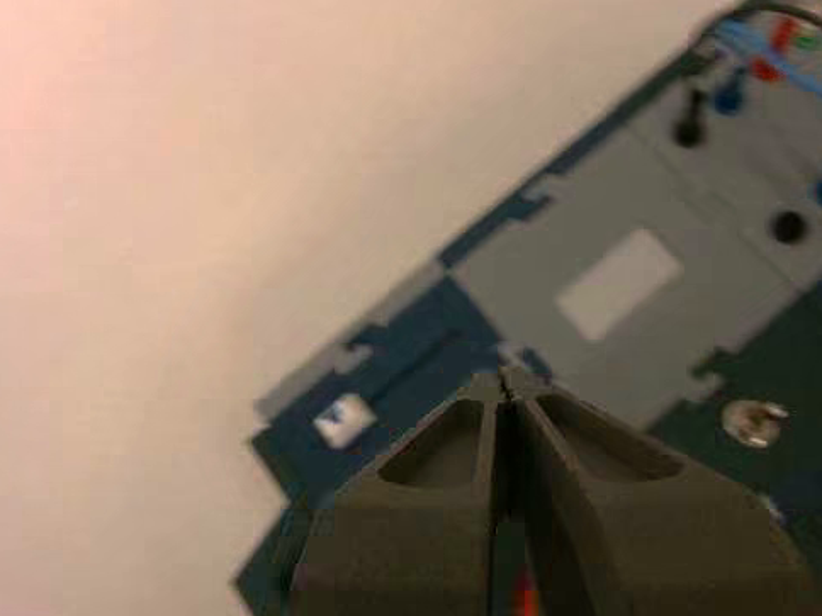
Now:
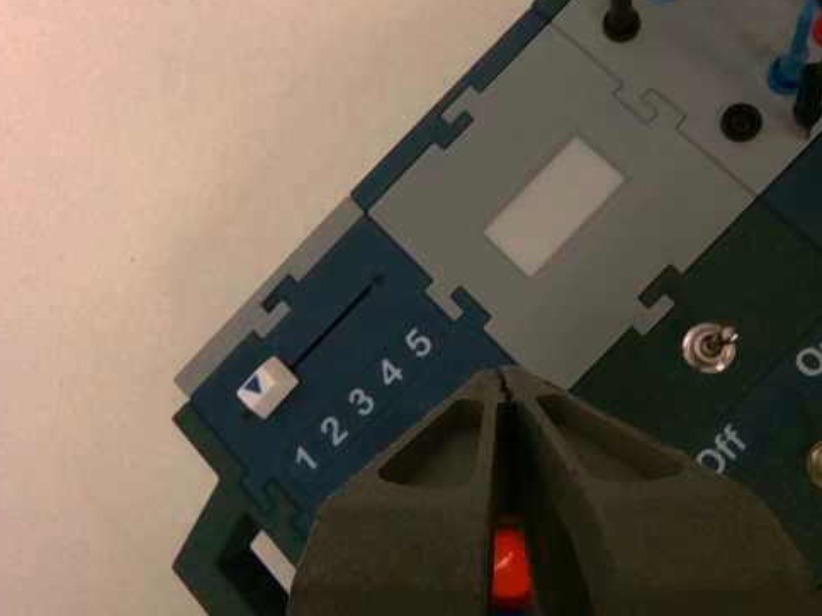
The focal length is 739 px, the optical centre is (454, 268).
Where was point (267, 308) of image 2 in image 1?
[349, 348]
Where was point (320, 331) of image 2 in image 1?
[397, 374]
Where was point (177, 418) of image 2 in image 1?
[255, 442]
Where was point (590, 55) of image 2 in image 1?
[660, 156]
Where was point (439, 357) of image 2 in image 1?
hidden
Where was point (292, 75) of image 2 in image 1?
[375, 146]
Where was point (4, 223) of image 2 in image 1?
[90, 250]
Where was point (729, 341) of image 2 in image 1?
[769, 419]
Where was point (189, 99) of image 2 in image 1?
[277, 157]
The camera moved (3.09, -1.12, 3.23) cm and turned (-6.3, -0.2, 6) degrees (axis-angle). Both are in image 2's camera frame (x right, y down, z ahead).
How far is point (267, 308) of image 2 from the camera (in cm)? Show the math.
In image 1: (349, 348)
Lens distortion: small
Without the rotation = (349, 348) rotated by (6.3, 0.2, -6) degrees = (357, 277)
Disparity in x = 357 - 267 = 90 px
Pixels from centre = 357 - 454 = -97 px
Depth = (focal length * move right - pixels from centre * move ahead) / disparity = (739 * 3.09 - (-97) * 3.23) / 90 = (2283.51 - (-313.31)) / 90 = 2596.82 / 90 = 28.9 cm
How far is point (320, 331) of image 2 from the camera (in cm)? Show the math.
In image 1: (397, 374)
Lens distortion: small
Without the rotation = (397, 374) rotated by (6.3, 0.2, -6) degrees = (407, 297)
Disparity in x = 407 - 320 = 87 px
Pixels from centre = 407 - 454 = -47 px
Depth = (focal length * move right - pixels from centre * move ahead) / disparity = (739 * 3.09 - (-47) * 3.23) / 87 = (2283.51 - (-151.81)) / 87 = 2435.32 / 87 = 28.0 cm
